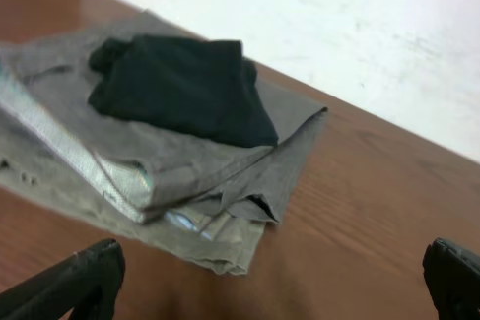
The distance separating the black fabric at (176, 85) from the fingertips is 24.2 cm.
